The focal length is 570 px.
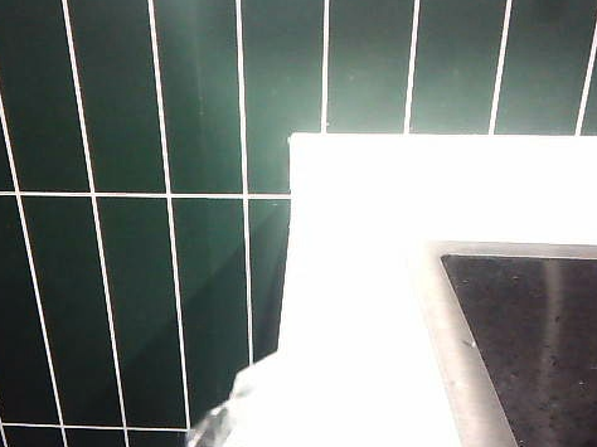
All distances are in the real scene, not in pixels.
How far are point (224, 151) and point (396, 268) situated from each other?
21.7 cm

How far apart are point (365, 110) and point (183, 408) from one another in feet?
1.325

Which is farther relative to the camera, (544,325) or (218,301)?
(218,301)

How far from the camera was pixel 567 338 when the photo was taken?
445mm

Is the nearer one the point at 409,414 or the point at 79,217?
the point at 409,414

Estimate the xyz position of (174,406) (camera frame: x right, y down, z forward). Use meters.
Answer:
(-0.145, 0.214, 0.672)

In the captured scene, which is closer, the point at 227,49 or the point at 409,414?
the point at 409,414

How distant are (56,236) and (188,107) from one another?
0.201 meters

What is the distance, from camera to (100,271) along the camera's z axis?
60.5cm

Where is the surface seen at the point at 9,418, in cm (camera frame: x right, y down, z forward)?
(-35.0, 23.6, 69.0)

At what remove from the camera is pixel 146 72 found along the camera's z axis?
0.524 metres

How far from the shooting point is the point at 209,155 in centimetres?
55.3

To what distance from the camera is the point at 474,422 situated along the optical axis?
272mm

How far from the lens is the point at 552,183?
536 millimetres

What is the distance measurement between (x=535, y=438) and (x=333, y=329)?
24.4 centimetres

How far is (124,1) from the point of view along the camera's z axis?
1.639ft

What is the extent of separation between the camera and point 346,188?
1.785 feet

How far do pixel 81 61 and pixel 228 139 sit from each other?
0.153 metres

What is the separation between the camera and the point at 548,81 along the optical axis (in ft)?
1.690

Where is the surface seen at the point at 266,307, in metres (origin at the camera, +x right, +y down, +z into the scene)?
(-0.035, 0.091, 0.615)

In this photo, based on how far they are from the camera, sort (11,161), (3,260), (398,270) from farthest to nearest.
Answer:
(3,260) → (11,161) → (398,270)

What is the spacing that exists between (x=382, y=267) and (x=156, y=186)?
0.257 meters

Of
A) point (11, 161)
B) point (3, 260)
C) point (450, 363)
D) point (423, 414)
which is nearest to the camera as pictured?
point (423, 414)
